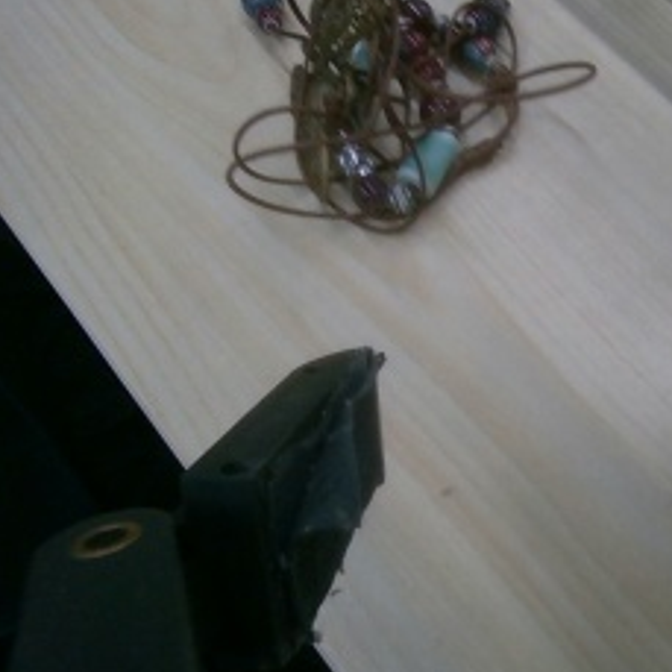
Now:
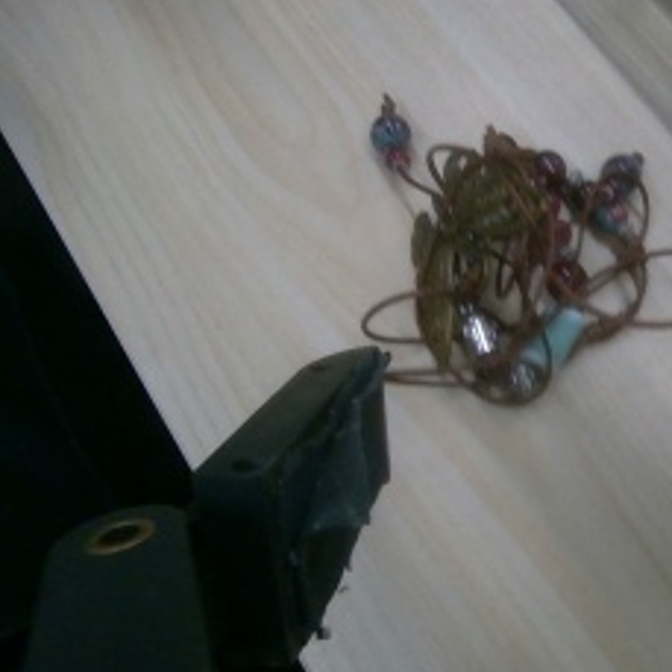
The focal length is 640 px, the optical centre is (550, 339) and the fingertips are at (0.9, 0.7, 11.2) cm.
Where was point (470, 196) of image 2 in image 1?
[329, 22]
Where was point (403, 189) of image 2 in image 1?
[276, 48]
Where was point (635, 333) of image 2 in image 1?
[511, 157]
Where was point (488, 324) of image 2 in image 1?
[365, 154]
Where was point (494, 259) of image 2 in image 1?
[362, 89]
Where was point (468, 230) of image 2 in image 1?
[331, 61]
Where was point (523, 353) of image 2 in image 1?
[398, 173]
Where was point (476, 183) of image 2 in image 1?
[333, 7]
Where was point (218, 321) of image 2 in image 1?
[103, 187]
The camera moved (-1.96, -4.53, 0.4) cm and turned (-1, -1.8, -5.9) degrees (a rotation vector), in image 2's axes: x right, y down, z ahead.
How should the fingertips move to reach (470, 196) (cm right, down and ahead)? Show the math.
In image 1: (329, 22)
Lens distortion: small
With the camera's turn undone = (329, 22) rotated by (1, 1.8, 5.9) degrees = (383, -9)
Shift in y = -9 - 196 = -205 px
Pixels from centre = -9 - 339 = -348 px
Depth = (focal length * move down - pixels from centre * move ahead) / shift = (640 * (-4.53) - (-348) * 0.4) / (-205) = (-2899.2 - (-139.2)) / (-205) = -2760 / (-205) = 13.5 cm
Right of the camera = (x - centre x) * depth / focal length = (470 - 550) * 13.5 / 640 = -1.7 cm
Down from the camera = (y - centre y) * depth / focal length = (196 - 339) * 13.5 / 640 = -3.0 cm
Offset = (right, down, depth) - fingertips = (-1.7, -3.0, 13.5) - (0.9, 0.7, 11.2) = (-2.6, -3.7, 2.3) cm
Between the fingers? no
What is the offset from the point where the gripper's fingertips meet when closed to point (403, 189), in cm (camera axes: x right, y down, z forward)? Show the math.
In image 1: (276, 48)
Lens distortion: small
With the camera's turn undone = (276, 48) rotated by (1, 1.8, 5.9) degrees = (329, 12)
Shift in y = 12 - 189 = -177 px
Pixels from centre = 12 - 339 = -327 px
Depth = (focal length * move down - pixels from centre * move ahead) / shift = (640 * (-4.53) - (-327) * 0.4) / (-177) = (-2899.2 - (-130.8)) / (-177) = -2768.4 / (-177) = 15.6 cm
Right of the camera = (x - centre x) * depth / focal length = (403 - 550) * 15.6 / 640 = -3.6 cm
Down from the camera = (y - centre y) * depth / focal length = (189 - 339) * 15.6 / 640 = -3.7 cm
Offset = (right, down, depth) - fingertips = (-3.6, -3.7, 15.6) - (0.9, 0.7, 11.2) = (-4.5, -4.4, 4.4) cm
Between the fingers? no
